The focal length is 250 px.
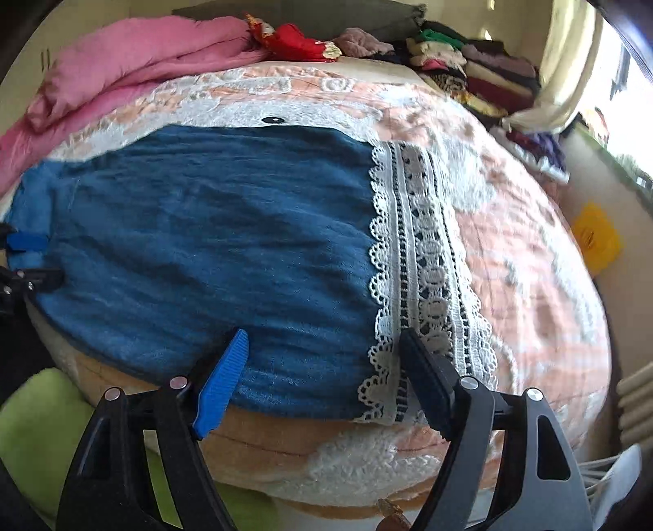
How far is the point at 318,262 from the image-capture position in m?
0.127

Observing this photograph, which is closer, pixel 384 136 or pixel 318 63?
pixel 384 136

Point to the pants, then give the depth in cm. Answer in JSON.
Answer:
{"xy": [212, 237], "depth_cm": 13.6}

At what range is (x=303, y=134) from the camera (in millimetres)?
195

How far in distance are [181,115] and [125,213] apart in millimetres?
238

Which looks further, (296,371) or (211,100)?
(211,100)

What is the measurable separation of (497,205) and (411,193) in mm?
124

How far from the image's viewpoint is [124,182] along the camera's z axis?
0.165 m

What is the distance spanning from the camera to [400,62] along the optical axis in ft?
3.816

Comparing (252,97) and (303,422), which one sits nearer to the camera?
(303,422)

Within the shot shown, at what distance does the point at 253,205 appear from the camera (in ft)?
0.486

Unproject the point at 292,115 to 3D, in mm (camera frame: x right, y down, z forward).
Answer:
(-42, -199, 281)

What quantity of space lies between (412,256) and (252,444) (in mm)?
129

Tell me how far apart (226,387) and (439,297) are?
104 mm

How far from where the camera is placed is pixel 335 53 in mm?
799

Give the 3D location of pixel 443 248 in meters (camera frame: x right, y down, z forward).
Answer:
(0.067, -0.011, 0.130)

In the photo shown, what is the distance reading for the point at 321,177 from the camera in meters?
0.167

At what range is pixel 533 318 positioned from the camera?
0.130m

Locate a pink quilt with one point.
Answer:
(122,74)
